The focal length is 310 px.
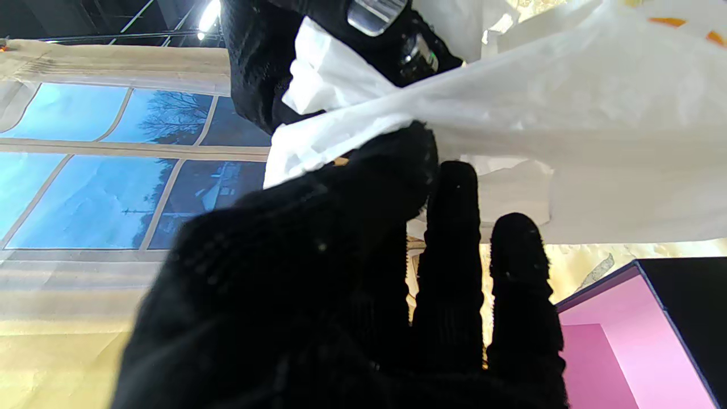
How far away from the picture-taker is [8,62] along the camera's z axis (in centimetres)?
90.4

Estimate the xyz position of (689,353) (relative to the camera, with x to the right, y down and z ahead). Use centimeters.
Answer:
(13.6, 5.9, 12.5)

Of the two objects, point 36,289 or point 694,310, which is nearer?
point 694,310

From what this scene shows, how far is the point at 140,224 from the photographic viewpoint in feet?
1.836

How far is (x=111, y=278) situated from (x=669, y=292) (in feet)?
2.099

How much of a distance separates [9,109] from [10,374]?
28.89 inches

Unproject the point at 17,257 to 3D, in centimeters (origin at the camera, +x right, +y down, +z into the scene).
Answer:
(-55.3, 7.7, 49.1)

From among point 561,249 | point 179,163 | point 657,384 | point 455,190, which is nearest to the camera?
point 455,190

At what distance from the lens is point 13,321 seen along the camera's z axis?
16.76 inches

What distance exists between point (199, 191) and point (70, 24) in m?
4.160

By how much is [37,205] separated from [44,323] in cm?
26.5

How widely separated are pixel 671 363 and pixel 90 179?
87.9cm

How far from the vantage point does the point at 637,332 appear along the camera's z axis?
226 mm

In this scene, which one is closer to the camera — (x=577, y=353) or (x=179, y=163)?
(x=577, y=353)

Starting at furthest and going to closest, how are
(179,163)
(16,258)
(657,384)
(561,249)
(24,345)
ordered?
(179,163)
(16,258)
(24,345)
(561,249)
(657,384)

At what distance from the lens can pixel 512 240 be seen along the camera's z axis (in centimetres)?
11.4

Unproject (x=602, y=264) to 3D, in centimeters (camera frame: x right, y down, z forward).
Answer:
(20.3, 4.6, 25.8)

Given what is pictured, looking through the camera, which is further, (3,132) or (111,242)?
(3,132)

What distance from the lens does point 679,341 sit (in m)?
0.129

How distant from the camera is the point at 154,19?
350.9 centimetres

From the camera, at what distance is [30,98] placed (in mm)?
797

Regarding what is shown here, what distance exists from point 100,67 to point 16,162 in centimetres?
45.5

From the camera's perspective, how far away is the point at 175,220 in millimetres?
577
